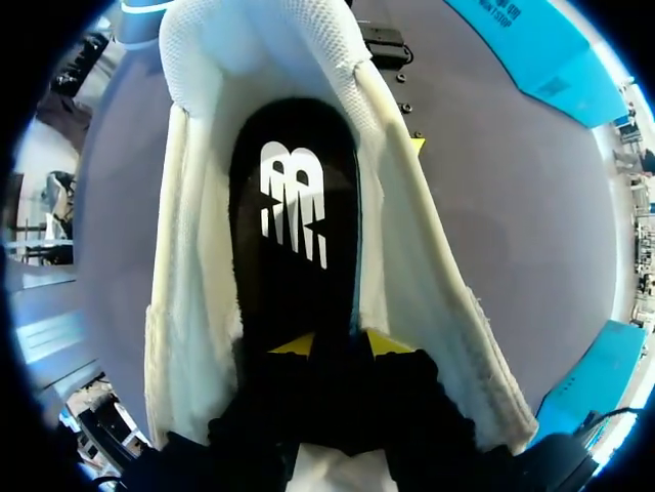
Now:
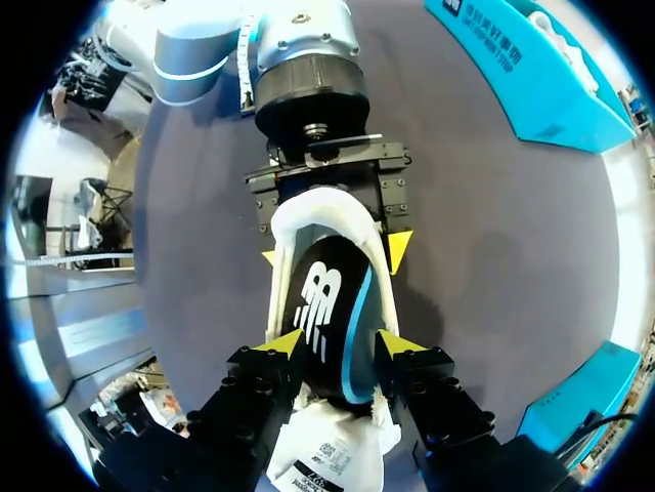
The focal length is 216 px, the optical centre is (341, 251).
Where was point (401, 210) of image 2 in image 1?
[408, 114]
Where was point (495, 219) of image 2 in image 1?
[512, 166]
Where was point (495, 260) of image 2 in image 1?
[518, 216]
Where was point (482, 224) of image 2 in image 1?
[499, 169]
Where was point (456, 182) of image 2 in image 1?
[464, 117]
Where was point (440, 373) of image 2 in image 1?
on the gripper
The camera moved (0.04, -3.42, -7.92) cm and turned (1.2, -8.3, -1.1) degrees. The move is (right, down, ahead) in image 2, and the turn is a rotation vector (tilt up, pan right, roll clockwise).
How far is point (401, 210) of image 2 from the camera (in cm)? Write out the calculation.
Match in image 1: (408, 114)
Lens distortion: too large to triangulate
Depth ≈ 16.4 cm
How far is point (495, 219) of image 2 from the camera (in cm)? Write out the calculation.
Match in image 1: (512, 166)
Lens distortion: too large to triangulate
Depth ≈ 19.2 cm
